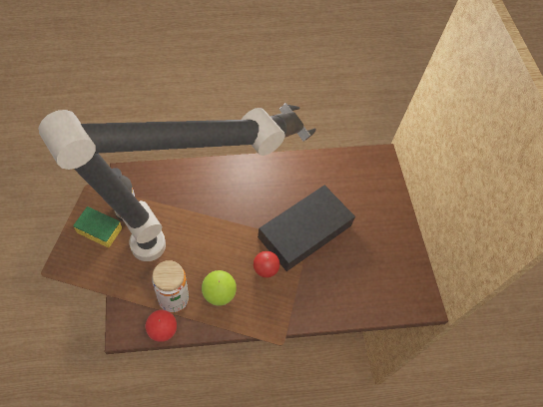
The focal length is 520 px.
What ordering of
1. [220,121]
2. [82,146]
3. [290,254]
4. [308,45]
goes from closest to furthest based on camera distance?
[82,146] → [220,121] → [290,254] → [308,45]

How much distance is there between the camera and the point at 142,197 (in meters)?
1.402

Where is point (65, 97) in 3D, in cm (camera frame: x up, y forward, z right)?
(51.7, 246.5, -100.0)

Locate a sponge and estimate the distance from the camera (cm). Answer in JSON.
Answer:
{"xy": [98, 226], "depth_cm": 130.0}

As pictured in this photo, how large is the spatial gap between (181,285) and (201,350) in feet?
2.839

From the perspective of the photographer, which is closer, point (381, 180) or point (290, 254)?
point (290, 254)

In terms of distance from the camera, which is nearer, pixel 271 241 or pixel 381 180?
pixel 271 241

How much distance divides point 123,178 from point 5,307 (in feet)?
3.496

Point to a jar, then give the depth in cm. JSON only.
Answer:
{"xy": [171, 286], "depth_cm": 112.1}

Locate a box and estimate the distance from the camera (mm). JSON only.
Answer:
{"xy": [305, 227], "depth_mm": 1332}

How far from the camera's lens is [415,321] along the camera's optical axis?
4.248 ft

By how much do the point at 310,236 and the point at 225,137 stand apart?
1.380 ft

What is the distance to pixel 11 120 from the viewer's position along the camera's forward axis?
7.785 ft

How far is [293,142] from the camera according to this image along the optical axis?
243.6 cm

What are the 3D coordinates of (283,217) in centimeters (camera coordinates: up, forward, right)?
(-3.7, 134.2, 3.1)

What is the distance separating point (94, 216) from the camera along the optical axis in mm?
1313

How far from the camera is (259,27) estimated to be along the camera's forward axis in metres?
2.801

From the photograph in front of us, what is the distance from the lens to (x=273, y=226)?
4.351 feet

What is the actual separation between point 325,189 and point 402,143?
0.274m

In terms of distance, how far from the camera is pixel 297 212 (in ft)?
4.436
